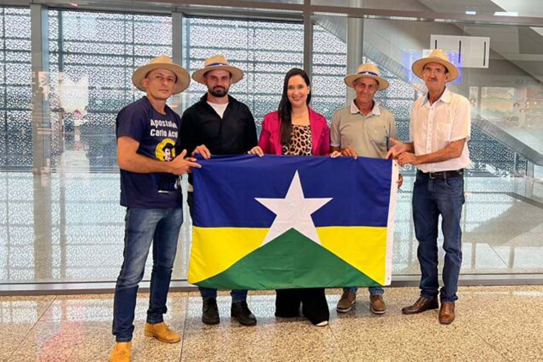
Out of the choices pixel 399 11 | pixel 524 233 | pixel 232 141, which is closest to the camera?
pixel 232 141

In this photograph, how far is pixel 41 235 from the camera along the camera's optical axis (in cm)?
500

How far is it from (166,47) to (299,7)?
5.02 ft

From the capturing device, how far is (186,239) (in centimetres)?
505

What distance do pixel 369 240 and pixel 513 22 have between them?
229 cm

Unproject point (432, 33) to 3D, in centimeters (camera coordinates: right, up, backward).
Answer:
(134, 122, -392)

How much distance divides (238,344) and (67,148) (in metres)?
2.59

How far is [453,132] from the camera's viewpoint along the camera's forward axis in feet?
9.87

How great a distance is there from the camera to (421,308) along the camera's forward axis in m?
3.24

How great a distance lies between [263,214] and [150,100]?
0.95 meters

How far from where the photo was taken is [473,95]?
4.33 m

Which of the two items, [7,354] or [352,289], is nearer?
[7,354]

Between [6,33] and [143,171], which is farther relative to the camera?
[6,33]

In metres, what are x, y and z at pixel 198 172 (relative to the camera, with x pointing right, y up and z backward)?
(-0.43, 0.05, -2.77)

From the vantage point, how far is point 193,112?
2846 millimetres

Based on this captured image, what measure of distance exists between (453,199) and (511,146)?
2.27m

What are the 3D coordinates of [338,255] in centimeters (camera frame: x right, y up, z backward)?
(42, -47, -297)

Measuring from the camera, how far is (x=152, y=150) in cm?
245

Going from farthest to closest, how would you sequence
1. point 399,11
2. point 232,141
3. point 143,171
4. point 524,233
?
point 524,233
point 399,11
point 232,141
point 143,171

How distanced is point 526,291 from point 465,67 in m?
1.92

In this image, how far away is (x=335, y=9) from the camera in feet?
11.7

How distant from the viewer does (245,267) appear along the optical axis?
9.44 feet
